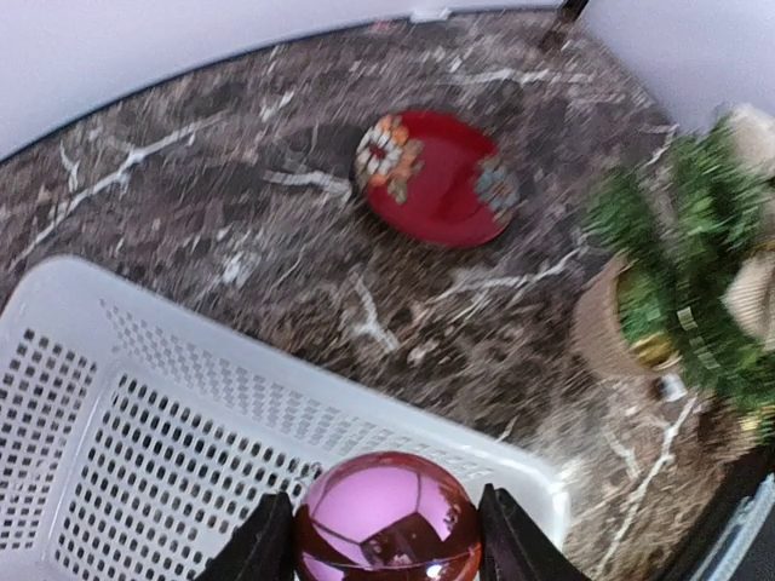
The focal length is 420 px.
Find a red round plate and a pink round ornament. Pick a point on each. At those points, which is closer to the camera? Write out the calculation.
Red round plate: at (431, 174), depth ≈ 37.7 cm
Pink round ornament: at (385, 517), depth ≈ 7.5 cm
Compare the depths: 7.5 < 37.7
Closer: pink round ornament
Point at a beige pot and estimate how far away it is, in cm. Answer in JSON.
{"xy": [598, 339], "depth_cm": 31.4}
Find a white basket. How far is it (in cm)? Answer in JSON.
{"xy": [151, 423], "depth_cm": 26.4}
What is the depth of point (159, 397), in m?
0.268
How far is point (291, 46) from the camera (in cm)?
41.9
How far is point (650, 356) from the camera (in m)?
0.282
